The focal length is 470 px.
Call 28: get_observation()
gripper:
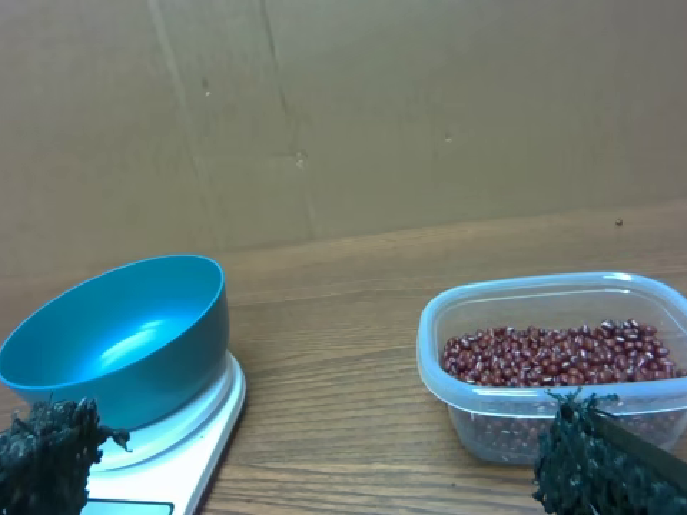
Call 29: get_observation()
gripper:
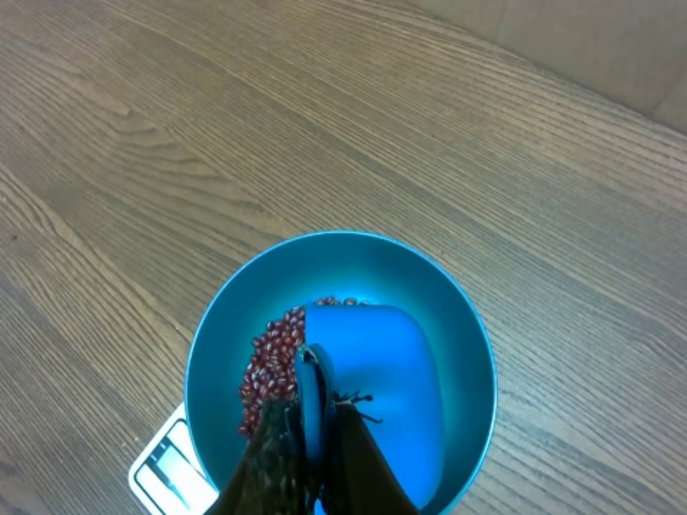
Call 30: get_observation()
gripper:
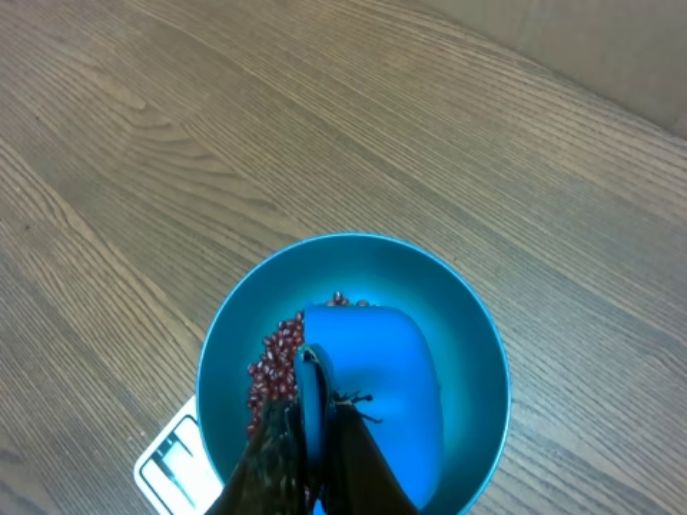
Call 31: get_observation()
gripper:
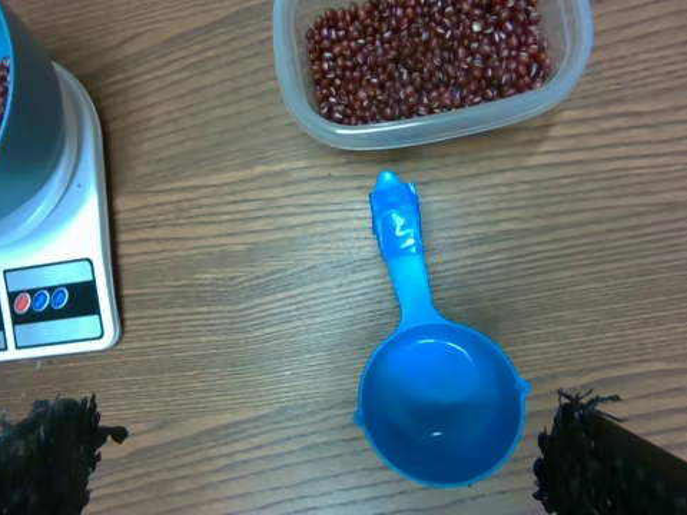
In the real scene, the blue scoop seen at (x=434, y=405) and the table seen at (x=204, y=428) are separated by one hundred fifty-five millimetres, point to point.
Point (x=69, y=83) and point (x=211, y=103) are ninety-eight millimetres apart.
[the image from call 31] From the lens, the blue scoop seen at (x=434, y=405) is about two hundred eighty-three millimetres away.
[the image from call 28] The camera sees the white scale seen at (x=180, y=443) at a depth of three hundred fifteen millimetres.
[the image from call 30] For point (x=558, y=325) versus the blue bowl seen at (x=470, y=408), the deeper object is point (x=558, y=325).
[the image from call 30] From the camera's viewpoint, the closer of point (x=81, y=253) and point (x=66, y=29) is point (x=81, y=253).
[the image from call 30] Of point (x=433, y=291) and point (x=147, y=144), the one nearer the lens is point (x=433, y=291).
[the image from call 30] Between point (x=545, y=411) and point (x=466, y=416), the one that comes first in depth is point (x=466, y=416).
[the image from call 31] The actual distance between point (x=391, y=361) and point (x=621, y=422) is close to one hundred forty-six millimetres.
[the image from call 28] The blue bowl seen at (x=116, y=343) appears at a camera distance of four hundred millimetres.
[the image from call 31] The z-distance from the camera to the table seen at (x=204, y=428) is three hundred eleven millimetres.
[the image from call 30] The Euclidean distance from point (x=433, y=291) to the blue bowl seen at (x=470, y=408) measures seventy-one millimetres.
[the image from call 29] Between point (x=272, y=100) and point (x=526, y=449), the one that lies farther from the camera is point (x=272, y=100).
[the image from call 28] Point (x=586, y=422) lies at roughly eighty-five millimetres from the camera.
